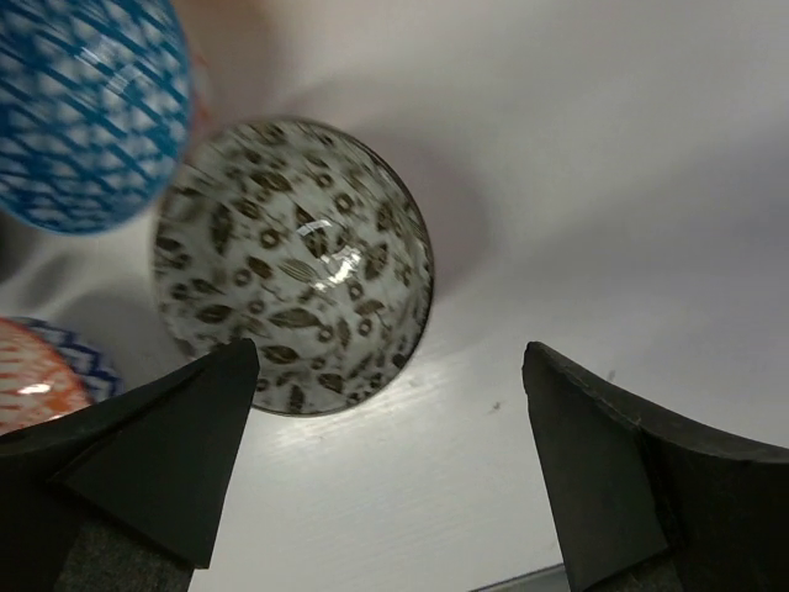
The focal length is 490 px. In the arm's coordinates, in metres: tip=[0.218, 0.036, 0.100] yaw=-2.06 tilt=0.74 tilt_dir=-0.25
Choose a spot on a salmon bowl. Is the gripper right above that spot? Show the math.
Salmon bowl: pixel (32, 382)
Where the gripper would land: (413, 325)
Offset right in the picture ≈ -0.229 m
Offset up in the picture ≈ -0.051 m
Picture right, in the arm's axes = (cos(yaw), sin(yaw)) = (cos(-2.06), sin(-2.06)) = (-0.470, -0.883)
Picture up, in the arm's axes = (-sin(yaw), cos(yaw)) = (0.883, -0.470)
Move = offset right * picture right + offset up * picture up = -0.229 * (-0.470, -0.883) + (-0.051) * (0.883, -0.470) = (0.063, 0.226) m
New position = tip + move = (0.218, 0.036) + (0.063, 0.226) = (0.281, 0.262) m
Distance to move = sqrt(0.063^2 + 0.226^2) = 0.235 m
Lined up (within 0.02 m)? 0.235 >= 0.02, so no
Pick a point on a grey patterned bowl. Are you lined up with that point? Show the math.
Grey patterned bowl: pixel (296, 264)
Where the gripper would land: (413, 325)
Offset right in the picture ≈ -0.069 m
Offset up in the picture ≈ 0.017 m
Picture right, in the arm's axes = (cos(yaw), sin(yaw)) = (cos(-2.06), sin(-2.06)) = (-0.470, -0.883)
Picture up, in the arm's axes = (-sin(yaw), cos(yaw)) = (0.883, -0.470)
Move = offset right * picture right + offset up * picture up = -0.069 * (-0.470, -0.883) + 0.017 * (0.883, -0.470) = (0.047, 0.053) m
New position = tip + move = (0.218, 0.036) + (0.047, 0.053) = (0.265, 0.089) m
Distance to move = sqrt(0.047^2 + 0.053^2) = 0.071 m
Lined up (within 0.02 m)? 0.071 >= 0.02, so no
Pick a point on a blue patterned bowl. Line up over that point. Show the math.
Blue patterned bowl: pixel (85, 110)
Where the gripper would land: (413, 325)
Offset right in the picture ≈ -0.174 m
Offset up in the picture ≈ 0.095 m
Picture right, in the arm's axes = (cos(yaw), sin(yaw)) = (cos(-2.06), sin(-2.06)) = (-0.470, -0.883)
Picture up, in the arm's axes = (-sin(yaw), cos(yaw)) = (0.883, -0.470)
Move = offset right * picture right + offset up * picture up = -0.174 * (-0.470, -0.883) + 0.095 * (0.883, -0.470) = (0.166, 0.109) m
New position = tip + move = (0.218, 0.036) + (0.166, 0.109) = (0.384, 0.145) m
Distance to move = sqrt(0.166^2 + 0.109^2) = 0.199 m
Already lined up (within 0.02 m)? 0.199 >= 0.02, so no
